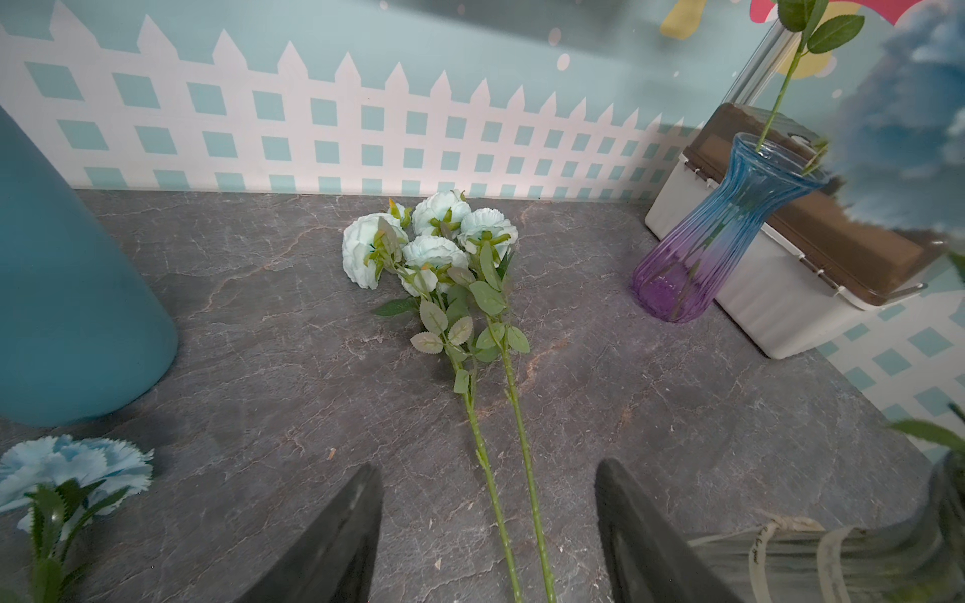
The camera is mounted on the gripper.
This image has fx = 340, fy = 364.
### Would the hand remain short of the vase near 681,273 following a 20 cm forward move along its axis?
Yes

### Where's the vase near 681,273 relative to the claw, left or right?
Right

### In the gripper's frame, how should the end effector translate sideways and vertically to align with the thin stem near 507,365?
1.9 cm right, then 11.4 cm down

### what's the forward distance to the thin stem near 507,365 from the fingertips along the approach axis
19.4 cm

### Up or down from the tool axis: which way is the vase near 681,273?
Down

